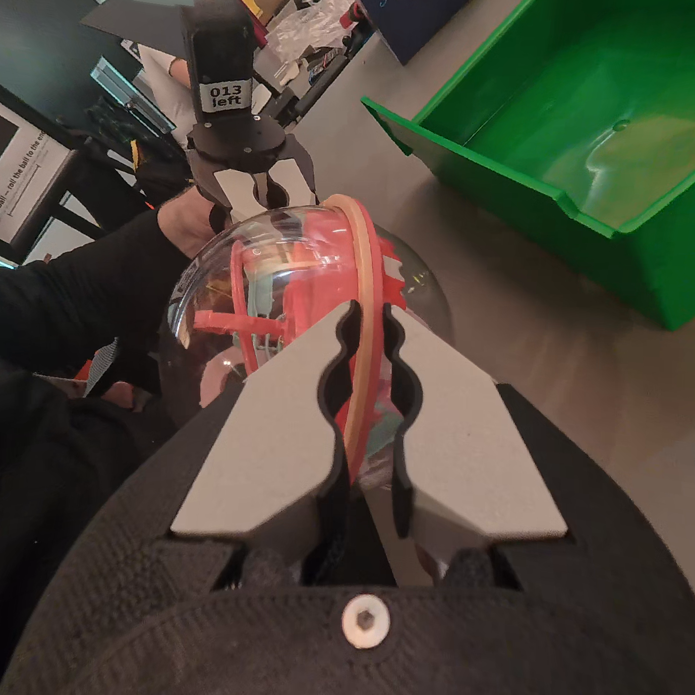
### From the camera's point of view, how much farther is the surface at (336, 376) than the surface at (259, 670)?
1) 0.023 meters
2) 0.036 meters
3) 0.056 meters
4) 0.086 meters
3) 0.056 meters

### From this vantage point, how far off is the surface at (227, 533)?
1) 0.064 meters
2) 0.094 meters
1) 0.064 meters

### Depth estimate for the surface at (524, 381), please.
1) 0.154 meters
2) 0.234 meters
2) 0.234 meters

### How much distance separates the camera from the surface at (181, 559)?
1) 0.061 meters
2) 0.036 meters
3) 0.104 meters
1) 0.061 meters

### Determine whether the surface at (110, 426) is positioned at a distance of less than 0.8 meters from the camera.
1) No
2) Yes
2) Yes

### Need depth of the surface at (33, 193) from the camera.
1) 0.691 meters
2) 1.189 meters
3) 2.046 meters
1) 0.691 meters

